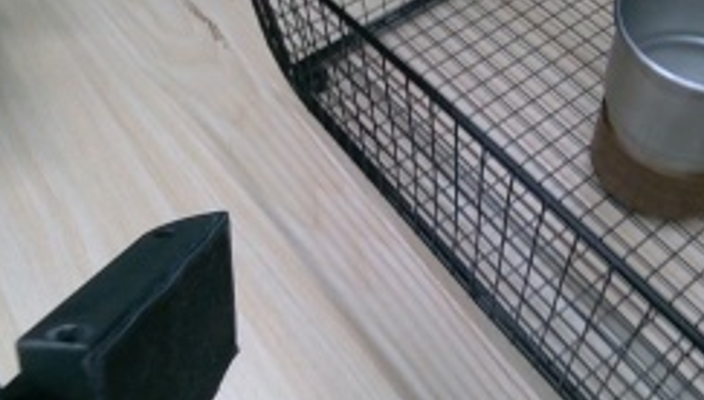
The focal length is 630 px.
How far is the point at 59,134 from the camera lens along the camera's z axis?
14.06 inches

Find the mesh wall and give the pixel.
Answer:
(444,140)

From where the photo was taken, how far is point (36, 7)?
423 millimetres

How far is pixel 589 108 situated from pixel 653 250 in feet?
0.277

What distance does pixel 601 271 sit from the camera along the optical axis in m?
0.263

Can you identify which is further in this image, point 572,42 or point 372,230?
point 572,42

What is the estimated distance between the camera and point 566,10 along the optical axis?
353 mm

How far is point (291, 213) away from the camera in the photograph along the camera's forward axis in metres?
0.307

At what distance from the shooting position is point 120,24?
403mm

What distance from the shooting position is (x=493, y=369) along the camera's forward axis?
0.250 meters

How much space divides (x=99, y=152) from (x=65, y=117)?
0.122 ft

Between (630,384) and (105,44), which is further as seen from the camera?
(105,44)

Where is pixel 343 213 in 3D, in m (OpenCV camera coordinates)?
(-0.003, 0.006, 0.302)

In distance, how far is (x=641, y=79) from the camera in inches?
8.42

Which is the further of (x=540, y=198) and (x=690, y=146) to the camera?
(x=690, y=146)

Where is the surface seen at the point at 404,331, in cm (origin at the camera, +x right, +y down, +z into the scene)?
(2.3, 5.5, 26.5)

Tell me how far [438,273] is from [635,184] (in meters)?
0.094

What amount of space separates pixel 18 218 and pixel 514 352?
247mm
